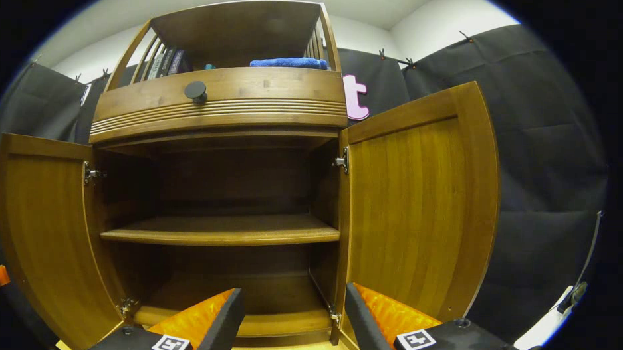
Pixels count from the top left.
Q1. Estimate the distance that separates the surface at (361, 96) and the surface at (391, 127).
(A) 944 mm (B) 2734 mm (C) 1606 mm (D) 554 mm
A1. A

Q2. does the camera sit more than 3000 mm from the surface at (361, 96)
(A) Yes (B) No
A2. B

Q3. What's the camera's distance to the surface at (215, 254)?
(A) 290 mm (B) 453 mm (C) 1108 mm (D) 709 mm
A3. D

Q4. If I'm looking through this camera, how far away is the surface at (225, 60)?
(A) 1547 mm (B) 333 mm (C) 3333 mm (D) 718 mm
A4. D

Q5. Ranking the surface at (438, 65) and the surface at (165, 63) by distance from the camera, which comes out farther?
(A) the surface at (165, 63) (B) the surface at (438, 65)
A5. B

